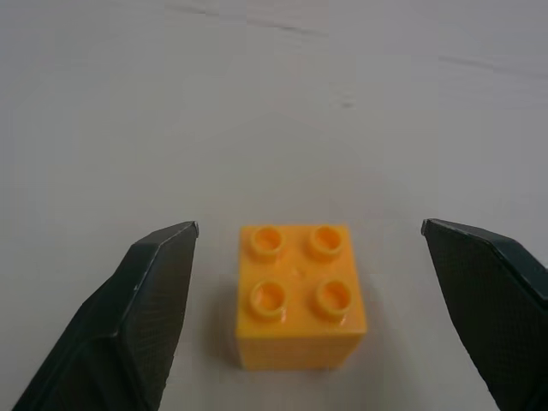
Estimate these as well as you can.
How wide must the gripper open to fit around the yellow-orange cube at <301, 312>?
Approx. 3.2 cm
